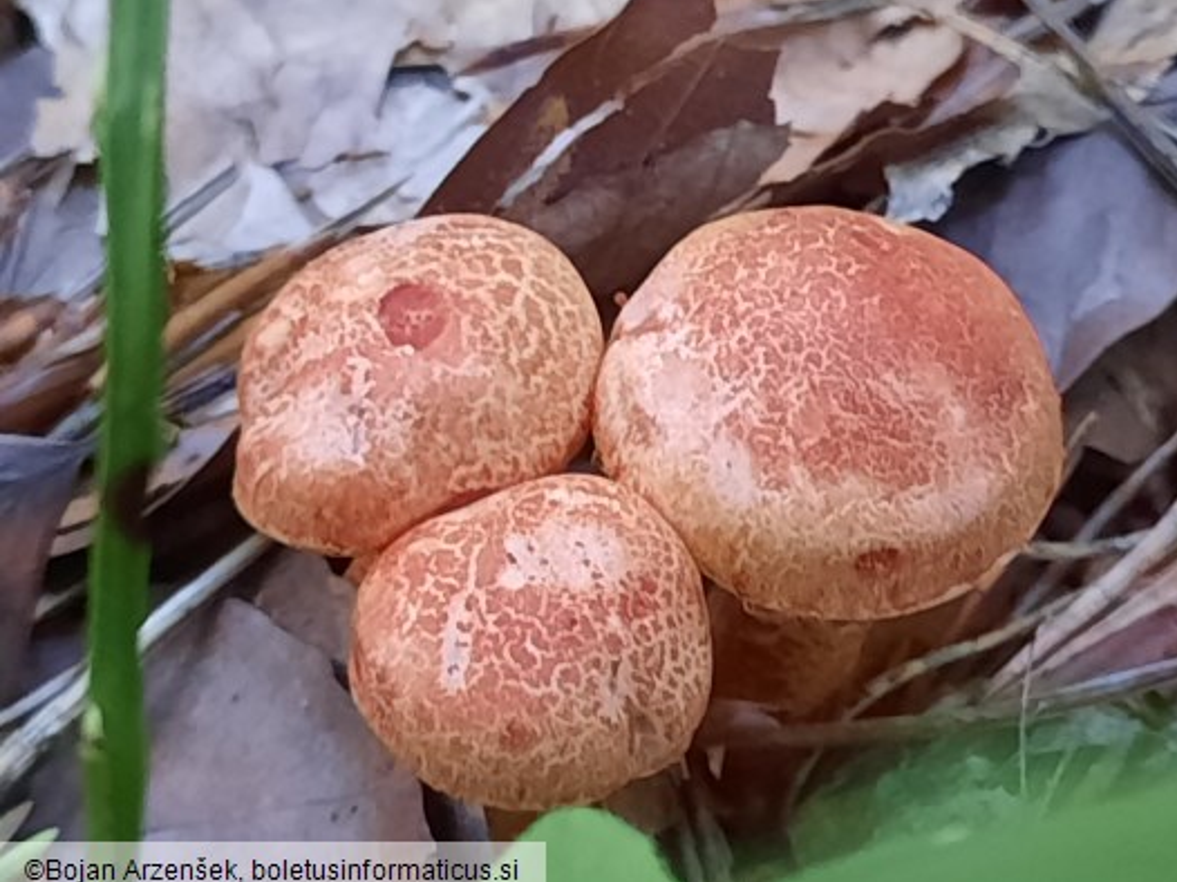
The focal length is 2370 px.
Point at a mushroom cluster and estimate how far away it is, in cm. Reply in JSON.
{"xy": [705, 495], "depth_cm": 20.8}
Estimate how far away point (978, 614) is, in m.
0.242
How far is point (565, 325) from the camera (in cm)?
21.7
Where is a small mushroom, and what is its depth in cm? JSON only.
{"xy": [833, 417], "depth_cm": 20.7}
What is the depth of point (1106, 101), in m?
0.266
